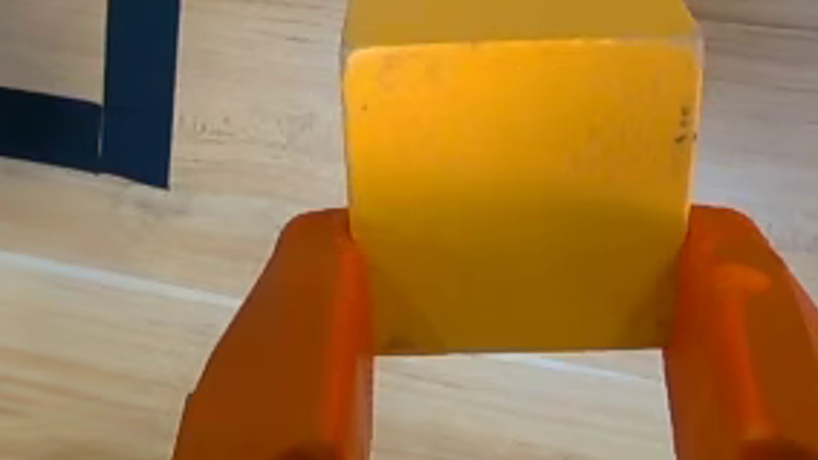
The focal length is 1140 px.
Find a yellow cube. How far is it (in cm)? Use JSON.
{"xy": [518, 73], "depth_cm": 12.5}
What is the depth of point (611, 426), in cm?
30.5
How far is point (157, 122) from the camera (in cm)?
30.1
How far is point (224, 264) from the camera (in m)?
0.310
